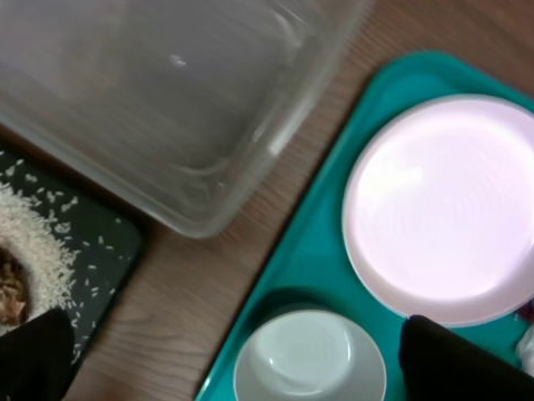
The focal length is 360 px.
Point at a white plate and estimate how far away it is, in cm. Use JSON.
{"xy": [461, 204], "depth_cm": 30.2}
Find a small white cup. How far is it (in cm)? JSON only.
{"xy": [309, 358], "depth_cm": 32.6}
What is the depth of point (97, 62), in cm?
29.6
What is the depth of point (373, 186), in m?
0.299
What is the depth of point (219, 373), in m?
0.332
